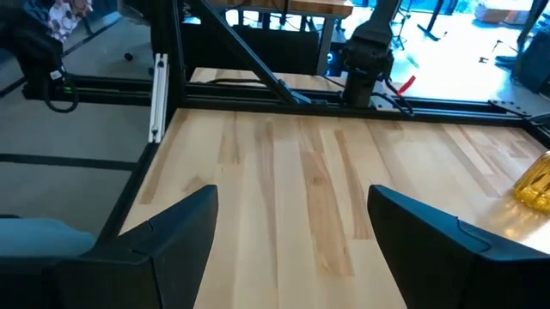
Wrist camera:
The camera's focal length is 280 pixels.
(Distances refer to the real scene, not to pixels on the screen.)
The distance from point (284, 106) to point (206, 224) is 47.6 cm.
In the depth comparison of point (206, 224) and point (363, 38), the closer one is point (206, 224).
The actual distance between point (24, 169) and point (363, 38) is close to 180.4 cm.
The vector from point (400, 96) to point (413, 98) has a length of 6.4 cm.
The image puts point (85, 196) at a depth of 136.5 cm.
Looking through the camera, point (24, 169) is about 147.1 cm away.
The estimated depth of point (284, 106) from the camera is 55.1 cm.
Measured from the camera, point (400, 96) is 57.9 cm away.
